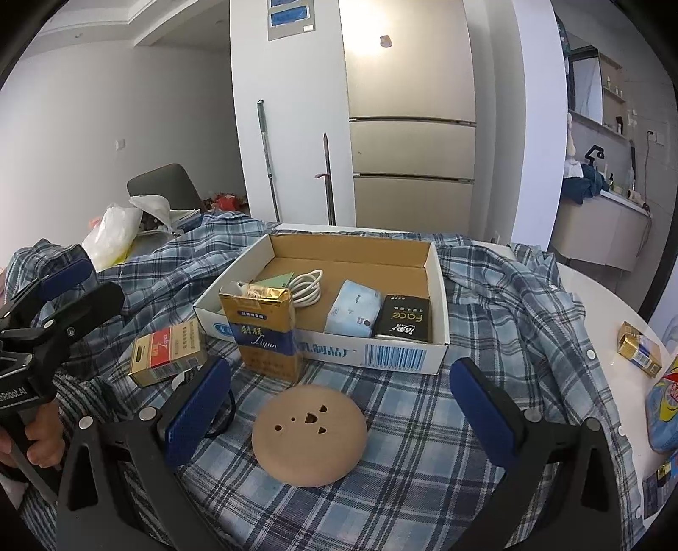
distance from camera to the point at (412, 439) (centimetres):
16
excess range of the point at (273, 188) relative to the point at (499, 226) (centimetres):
50
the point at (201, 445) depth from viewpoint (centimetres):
15
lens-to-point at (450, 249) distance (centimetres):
36
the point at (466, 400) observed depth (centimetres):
8
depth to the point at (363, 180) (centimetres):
105
